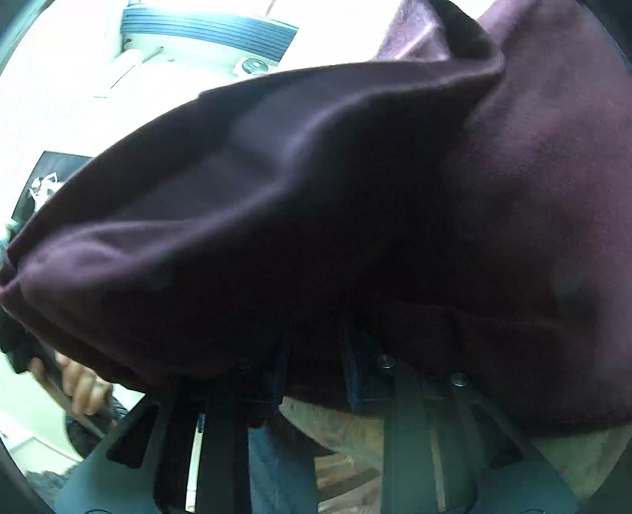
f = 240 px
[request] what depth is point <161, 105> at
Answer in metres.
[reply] 1.705
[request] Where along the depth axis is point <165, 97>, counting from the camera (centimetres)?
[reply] 174.0
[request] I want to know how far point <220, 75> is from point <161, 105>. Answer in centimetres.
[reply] 74.6
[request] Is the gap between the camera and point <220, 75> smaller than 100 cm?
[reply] no
